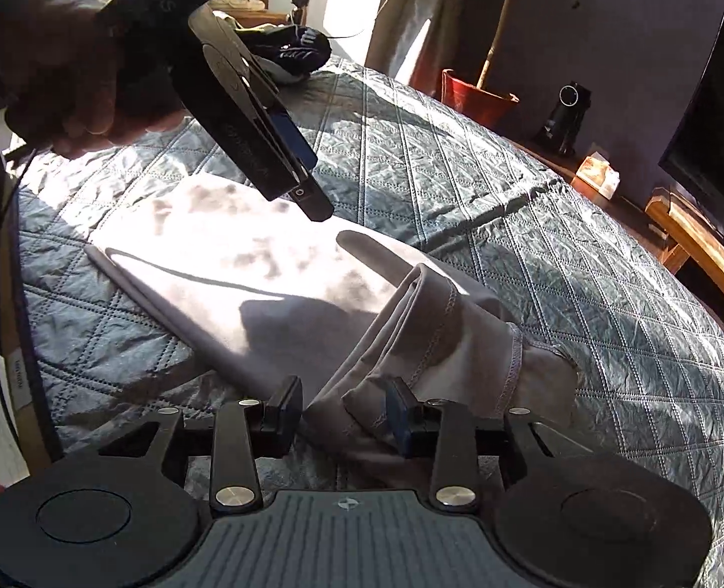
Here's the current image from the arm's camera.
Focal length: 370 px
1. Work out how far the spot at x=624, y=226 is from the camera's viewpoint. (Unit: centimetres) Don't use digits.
eighty-one centimetres
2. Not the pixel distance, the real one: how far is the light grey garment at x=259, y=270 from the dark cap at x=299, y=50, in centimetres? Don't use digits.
forty-one centimetres
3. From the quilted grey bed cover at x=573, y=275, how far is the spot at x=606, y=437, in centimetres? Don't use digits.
seventeen centimetres
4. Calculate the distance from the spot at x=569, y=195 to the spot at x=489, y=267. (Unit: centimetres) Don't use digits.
twenty-seven centimetres
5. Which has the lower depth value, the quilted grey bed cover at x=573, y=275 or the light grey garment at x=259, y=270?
the light grey garment
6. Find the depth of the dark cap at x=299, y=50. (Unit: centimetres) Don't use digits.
forty-six centimetres
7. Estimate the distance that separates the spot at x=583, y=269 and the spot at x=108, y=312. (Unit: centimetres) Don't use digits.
forty-two centimetres
